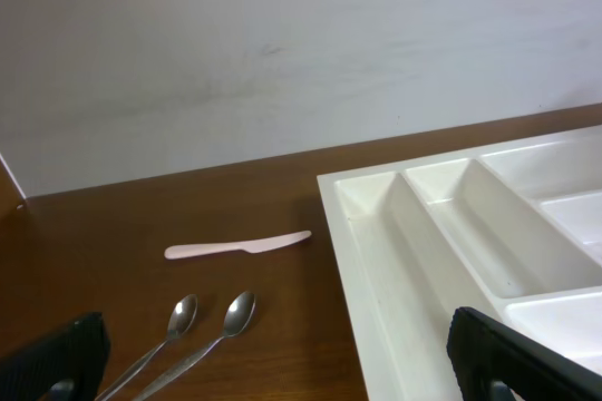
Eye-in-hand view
Operator: Check whether the spoon seen at (x=186, y=306) sits less than 200 mm away from the jaw tips.
Robot: No
Operator: Tool tip moves 210 mm along its heading. Still short of the pale plastic knife seen at (x=180, y=251) afterwards?
Robot: Yes
Operator: Give me the side offset to the pale plastic knife seen at (x=180, y=251), measured from the fingertips. Measure in mm. No need to be exact.
Robot: 121 left
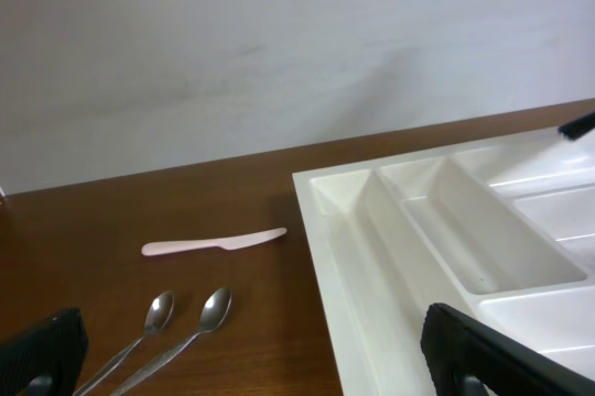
Operator: Check whether the spoon seen at (x=215, y=311) sits less than 400 mm away from the jaw tips.
Robot: Yes
Operator: Tool tip moves 100 mm along its heading. Still short of the pale plastic knife seen at (x=157, y=248) afterwards?
Robot: Yes
Operator: Give me the side offset to the pale plastic knife seen at (x=157, y=248), measured from the fingertips. Measure in mm. No need to be exact.
Robot: 121 left
